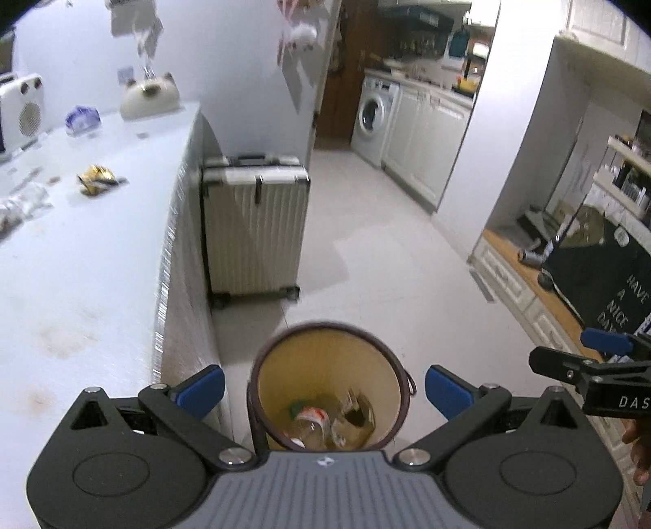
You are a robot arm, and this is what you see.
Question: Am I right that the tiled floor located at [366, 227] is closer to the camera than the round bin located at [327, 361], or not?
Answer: No

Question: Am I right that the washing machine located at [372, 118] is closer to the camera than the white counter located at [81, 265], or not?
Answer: No

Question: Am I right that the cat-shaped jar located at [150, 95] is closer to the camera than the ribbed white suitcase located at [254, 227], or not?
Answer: Yes

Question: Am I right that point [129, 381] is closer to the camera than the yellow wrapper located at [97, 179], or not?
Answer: Yes

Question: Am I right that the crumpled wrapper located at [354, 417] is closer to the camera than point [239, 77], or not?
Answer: Yes

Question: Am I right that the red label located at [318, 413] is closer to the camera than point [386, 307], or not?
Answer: Yes

